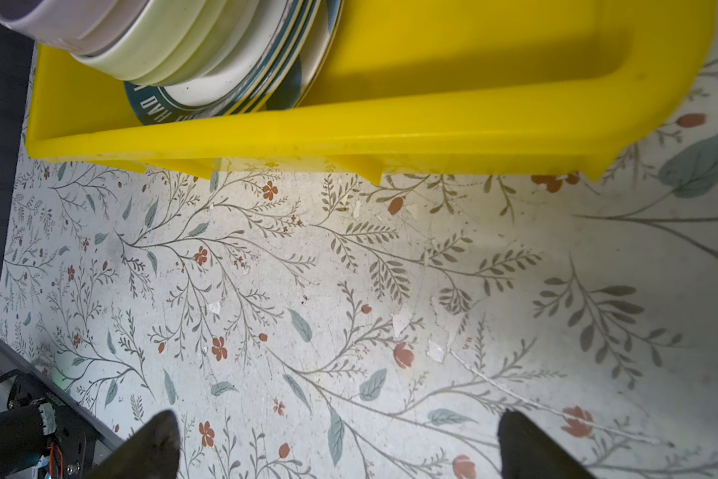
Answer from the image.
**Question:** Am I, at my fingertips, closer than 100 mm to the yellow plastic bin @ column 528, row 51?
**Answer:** Nope.

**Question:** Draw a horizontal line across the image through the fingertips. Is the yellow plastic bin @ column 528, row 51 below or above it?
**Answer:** Above.

